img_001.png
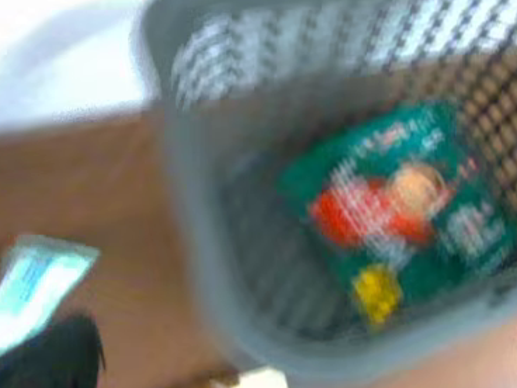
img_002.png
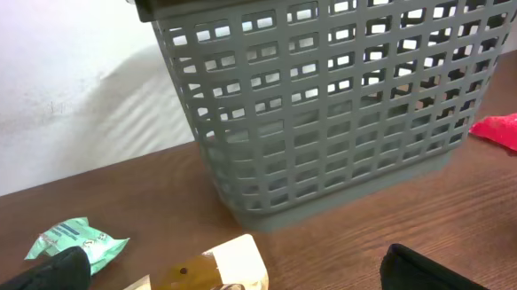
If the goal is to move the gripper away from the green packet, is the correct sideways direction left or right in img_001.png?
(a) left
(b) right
a
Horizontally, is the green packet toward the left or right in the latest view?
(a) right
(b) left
b
